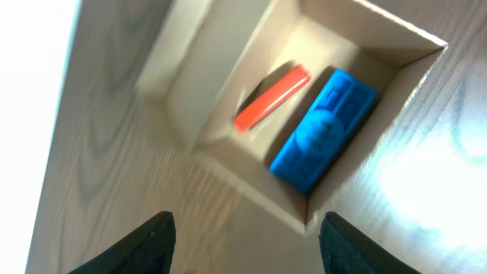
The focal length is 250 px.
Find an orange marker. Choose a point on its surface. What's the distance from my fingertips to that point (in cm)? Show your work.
Where the fingertips would meet: pixel (242, 224), depth ≈ 9.5 cm
Orange marker: pixel (297, 78), depth ≈ 28.1 cm
Ahead = object depth − fingertip depth = 28.1 − 9.5 = 18.6 cm
Right of the fingertips ≈ 6.0 cm
Down from the fingertips ≈ -10.0 cm
Straight-line distance = √(ahead² + right² + down²) = √(18.6² + 6.0² + (-10.0)²) = 22.0 cm
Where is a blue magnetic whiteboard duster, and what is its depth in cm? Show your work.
Position in the image: (342, 103)
Opposite edges: (289, 182), (358, 81)
Span in the image = √((358 − 289)² + (182 − 81)²) = 122 px
Real span ≈ 14.0 cm
Distance = focal length × real span / span in the image = 250 × 14.0 / 122 = 28.7 cm
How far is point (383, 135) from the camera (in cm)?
20.5
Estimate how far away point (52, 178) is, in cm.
44.9
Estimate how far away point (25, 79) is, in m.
0.396
